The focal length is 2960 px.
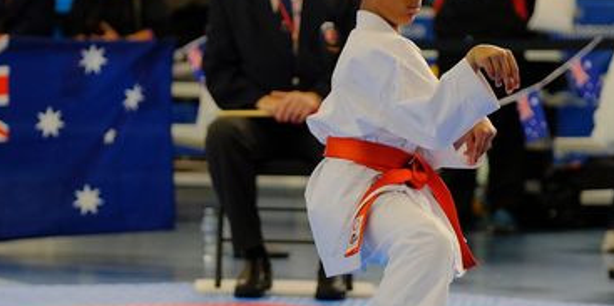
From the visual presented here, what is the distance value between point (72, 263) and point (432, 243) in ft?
20.2

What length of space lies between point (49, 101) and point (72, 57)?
0.24 meters

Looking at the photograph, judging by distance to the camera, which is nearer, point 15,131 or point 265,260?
point 265,260

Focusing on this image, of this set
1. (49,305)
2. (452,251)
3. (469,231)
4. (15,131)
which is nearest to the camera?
(452,251)

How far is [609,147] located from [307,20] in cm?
157

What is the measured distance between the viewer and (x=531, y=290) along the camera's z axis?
11.0m

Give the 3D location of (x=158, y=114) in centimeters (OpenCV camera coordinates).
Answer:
(-66, -17, 1309)

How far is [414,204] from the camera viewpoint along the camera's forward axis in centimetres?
657

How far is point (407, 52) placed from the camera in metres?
6.55

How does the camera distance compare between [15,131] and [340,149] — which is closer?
[340,149]

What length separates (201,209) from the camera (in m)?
17.7

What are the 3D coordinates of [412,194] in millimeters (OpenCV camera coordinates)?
(236, 94, 6639)

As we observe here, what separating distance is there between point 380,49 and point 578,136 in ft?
35.0

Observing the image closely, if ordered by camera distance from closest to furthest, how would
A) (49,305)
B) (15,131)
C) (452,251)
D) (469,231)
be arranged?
1. (452,251)
2. (49,305)
3. (15,131)
4. (469,231)

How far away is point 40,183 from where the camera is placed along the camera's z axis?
42.1ft

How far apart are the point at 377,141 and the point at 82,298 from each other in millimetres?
3612

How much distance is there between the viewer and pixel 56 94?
1297cm

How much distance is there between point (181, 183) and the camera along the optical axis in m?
16.1

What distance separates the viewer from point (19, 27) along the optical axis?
14.3 meters

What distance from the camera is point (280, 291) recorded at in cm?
1058

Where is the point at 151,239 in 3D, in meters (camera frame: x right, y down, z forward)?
(-0.75, 0.42, 14.30)

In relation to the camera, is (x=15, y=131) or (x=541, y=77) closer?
(x=15, y=131)

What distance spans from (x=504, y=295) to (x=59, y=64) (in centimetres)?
302
